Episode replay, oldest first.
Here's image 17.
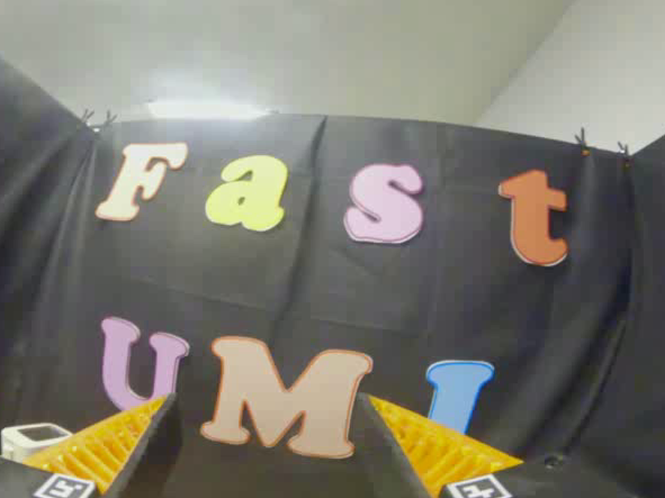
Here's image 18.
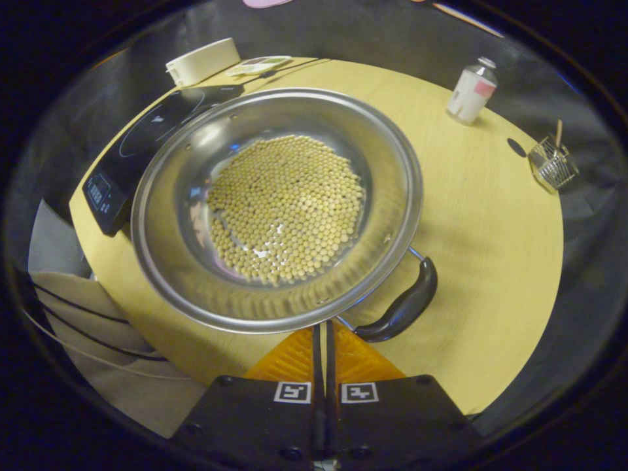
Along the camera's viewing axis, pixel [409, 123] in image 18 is 0.277 m out.
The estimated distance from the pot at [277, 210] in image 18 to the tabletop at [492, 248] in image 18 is 0.273 m.
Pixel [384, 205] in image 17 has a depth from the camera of 0.860 m.
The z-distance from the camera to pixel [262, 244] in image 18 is 0.205 m.
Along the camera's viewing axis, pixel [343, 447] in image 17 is 0.684 m out.
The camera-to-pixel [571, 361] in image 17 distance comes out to 0.672 m.
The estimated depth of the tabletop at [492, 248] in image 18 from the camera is 0.200 m.
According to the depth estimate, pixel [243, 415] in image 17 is 0.714 m from the camera.
